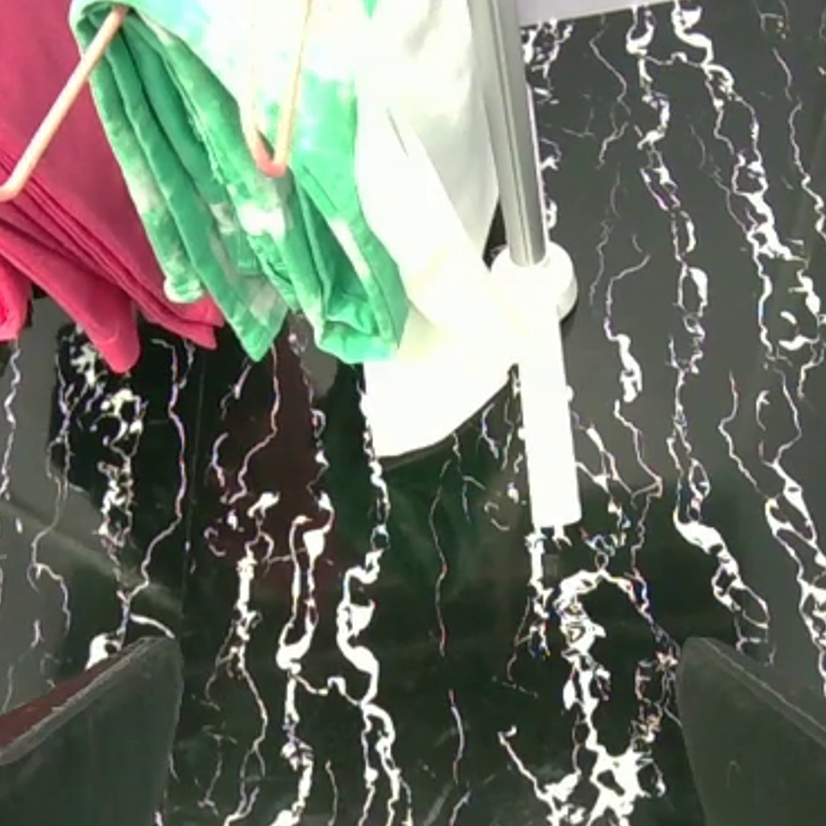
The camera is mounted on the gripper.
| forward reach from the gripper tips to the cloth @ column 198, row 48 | 25.4 centimeters |
